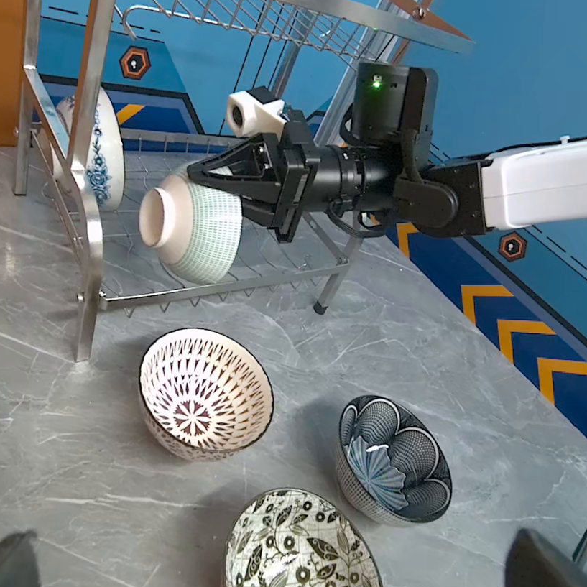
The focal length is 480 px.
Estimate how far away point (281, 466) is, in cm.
43.1
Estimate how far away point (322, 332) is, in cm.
59.2
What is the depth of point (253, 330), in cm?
54.3
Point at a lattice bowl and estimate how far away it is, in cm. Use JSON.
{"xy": [206, 386], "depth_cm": 43.6}
